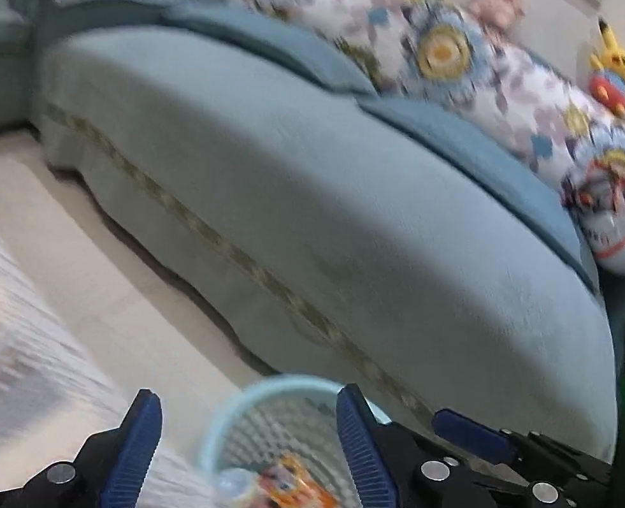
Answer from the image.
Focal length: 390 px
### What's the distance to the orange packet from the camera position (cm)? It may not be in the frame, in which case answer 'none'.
About 45.3 cm.

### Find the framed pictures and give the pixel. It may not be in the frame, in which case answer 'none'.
none

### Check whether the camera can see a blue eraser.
No.

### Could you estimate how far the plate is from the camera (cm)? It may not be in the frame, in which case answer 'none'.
none

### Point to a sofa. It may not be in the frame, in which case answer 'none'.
314,233

